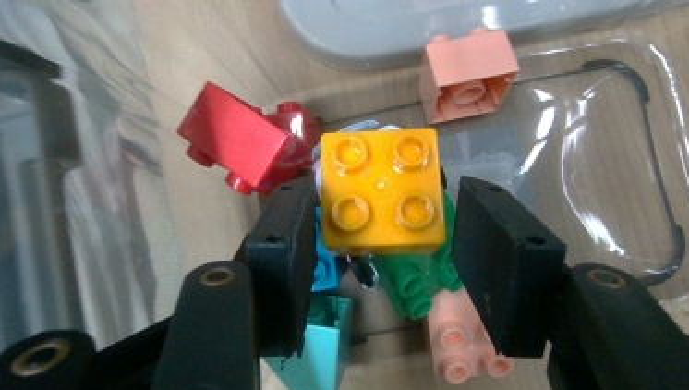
distance from the spot at (667, 283) to the spot at (586, 4) (cm):
13.1
depth at the yellow four-stud brick at (381, 187) (cm):
10.2
range to the spot at (667, 283) (cm):
17.7
